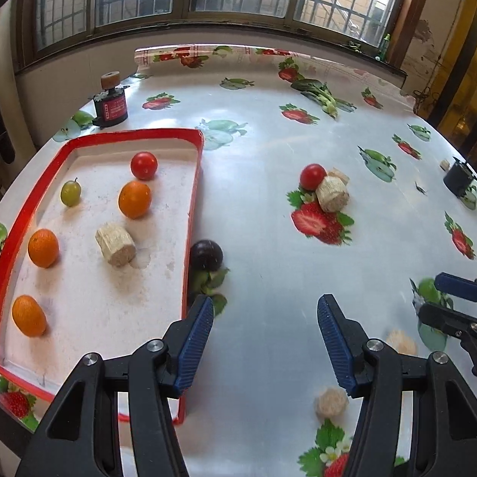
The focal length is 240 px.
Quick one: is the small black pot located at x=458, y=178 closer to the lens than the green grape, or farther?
farther
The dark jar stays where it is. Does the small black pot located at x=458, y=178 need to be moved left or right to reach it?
left
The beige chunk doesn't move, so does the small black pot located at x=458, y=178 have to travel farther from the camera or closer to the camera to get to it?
closer
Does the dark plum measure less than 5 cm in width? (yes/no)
Yes.
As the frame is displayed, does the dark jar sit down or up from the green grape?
up
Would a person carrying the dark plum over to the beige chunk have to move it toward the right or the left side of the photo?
left
